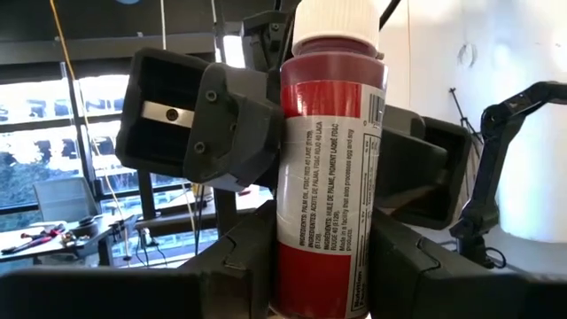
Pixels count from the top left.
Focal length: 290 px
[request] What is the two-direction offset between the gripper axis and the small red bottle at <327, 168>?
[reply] Move 0.00 m to the right and 0.03 m up.
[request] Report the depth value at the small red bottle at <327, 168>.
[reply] Around 0.08 m.
